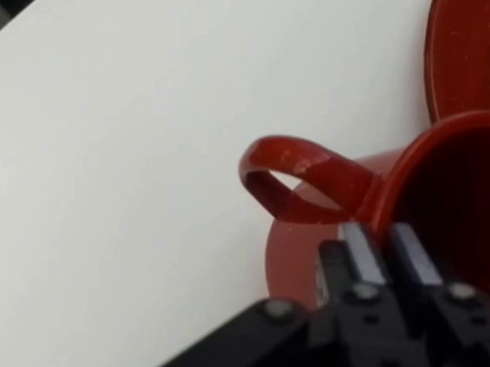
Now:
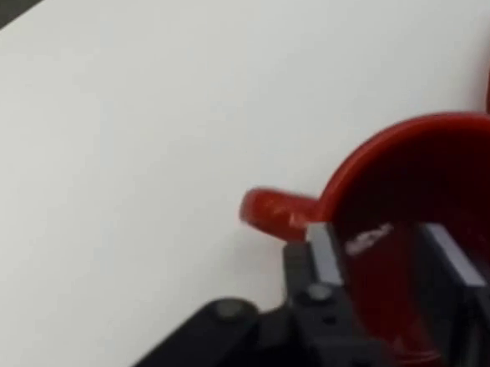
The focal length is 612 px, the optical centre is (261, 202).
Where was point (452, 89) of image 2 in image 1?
[394, 76]
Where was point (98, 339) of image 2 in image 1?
[92, 341]
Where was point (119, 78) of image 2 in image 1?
[82, 95]
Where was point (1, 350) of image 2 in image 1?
[2, 362]
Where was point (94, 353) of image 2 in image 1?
[90, 354]
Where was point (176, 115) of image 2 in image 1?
[140, 123]
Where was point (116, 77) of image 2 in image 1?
[79, 95]
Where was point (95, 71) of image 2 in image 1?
[58, 91]
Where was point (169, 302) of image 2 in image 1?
[154, 298]
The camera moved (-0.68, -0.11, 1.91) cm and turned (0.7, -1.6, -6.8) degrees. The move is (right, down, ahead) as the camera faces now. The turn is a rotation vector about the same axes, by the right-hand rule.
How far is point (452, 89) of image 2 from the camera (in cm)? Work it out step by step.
Same point in image 1: (394, 76)
Lens distortion: small
Without the rotation = (394, 76) rotated by (-0.7, 1.6, 6.8) degrees = (425, 101)
Shift in x = 425 - 452 = -27 px
Pixels from centre = 425 - 261 = 164 px
Depth = (focal length * move right - pixels from centre * move ahead) / shift = (612 * (-0.68) - 164 * 1.91) / (-27) = (-416.16 - 313.24) / (-27) = -729.4 / (-27) = 27.0 cm
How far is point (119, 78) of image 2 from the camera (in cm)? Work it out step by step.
Same point in image 1: (82, 95)
Lens distortion: small
Without the rotation = (82, 95) rotated by (-0.7, 1.6, 6.8) degrees = (114, 84)
Shift in y = 84 - 78 = 6 px, too small to triangulate
Depth: about 27.6 cm
